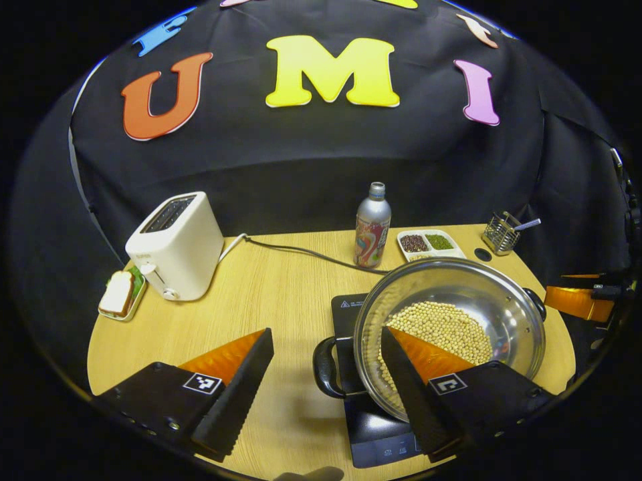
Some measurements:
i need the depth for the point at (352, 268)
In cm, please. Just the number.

38.1

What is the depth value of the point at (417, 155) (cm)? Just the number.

48.2

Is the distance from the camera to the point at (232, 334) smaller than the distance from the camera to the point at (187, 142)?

yep

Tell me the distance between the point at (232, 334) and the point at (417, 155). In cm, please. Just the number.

60.4

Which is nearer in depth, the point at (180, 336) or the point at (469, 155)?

point at (180, 336)

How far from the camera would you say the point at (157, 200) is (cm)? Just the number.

45.0

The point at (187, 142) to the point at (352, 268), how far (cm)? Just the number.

49.5

